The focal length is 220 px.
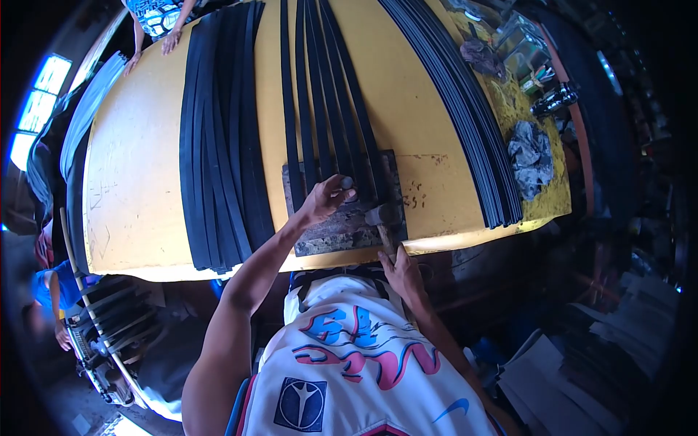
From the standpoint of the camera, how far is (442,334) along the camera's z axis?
0.399 m

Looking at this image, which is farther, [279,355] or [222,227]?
[222,227]

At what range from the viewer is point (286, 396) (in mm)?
179

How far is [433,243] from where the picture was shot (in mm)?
598

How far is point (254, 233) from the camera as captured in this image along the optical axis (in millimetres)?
570

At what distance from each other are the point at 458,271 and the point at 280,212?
1319mm

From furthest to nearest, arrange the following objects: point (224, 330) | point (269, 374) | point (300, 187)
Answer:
point (300, 187)
point (224, 330)
point (269, 374)

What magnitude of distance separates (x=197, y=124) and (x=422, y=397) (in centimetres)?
82.8

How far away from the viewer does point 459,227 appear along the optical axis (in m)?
0.586

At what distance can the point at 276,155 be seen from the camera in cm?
56.6

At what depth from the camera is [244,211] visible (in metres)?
0.561

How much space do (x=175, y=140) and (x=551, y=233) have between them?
2.330m

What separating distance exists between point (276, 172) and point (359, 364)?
501 mm

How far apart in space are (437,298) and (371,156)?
1169mm

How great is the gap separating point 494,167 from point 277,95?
0.682 m

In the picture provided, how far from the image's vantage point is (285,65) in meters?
0.554

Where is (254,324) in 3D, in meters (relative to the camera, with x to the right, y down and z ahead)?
(-0.509, 0.524, 1.103)

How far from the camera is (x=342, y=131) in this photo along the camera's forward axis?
1.826 ft

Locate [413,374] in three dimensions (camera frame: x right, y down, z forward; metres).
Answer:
(0.084, 0.177, 0.223)

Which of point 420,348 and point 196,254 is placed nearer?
point 420,348

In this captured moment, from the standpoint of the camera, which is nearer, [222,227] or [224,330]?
[224,330]

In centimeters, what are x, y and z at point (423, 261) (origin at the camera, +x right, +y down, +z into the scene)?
(47.7, 19.0, 130.7)

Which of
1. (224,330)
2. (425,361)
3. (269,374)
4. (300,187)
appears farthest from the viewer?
(300,187)
